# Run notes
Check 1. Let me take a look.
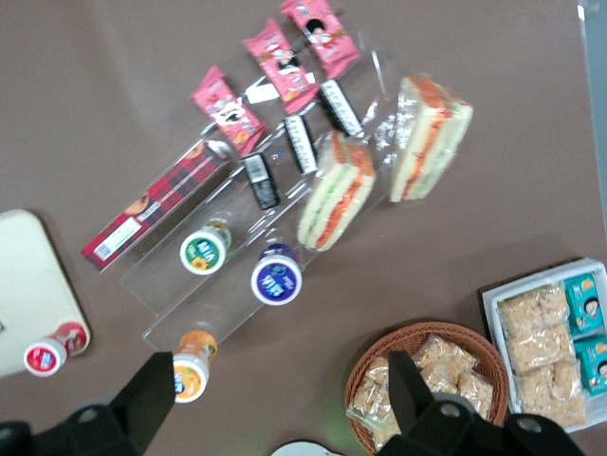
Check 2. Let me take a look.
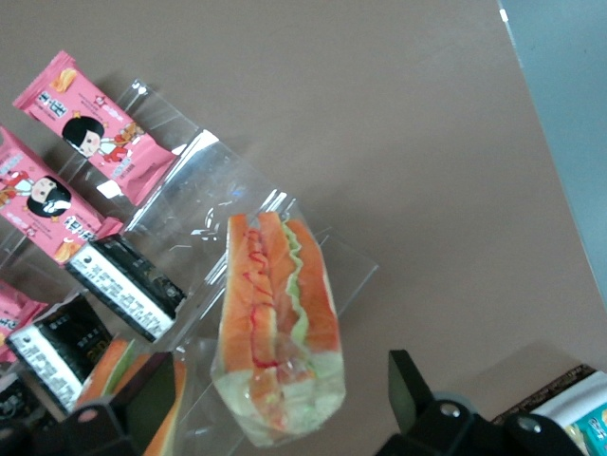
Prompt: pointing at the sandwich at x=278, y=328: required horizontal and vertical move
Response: 0.002 m left and 0.013 m up, roughly.

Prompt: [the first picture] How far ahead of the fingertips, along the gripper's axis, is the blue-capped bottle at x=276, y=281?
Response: 0.243 m in the pointing direction.

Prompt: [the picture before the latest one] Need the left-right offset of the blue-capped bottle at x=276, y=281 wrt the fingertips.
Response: 0.026 m left, roughly.

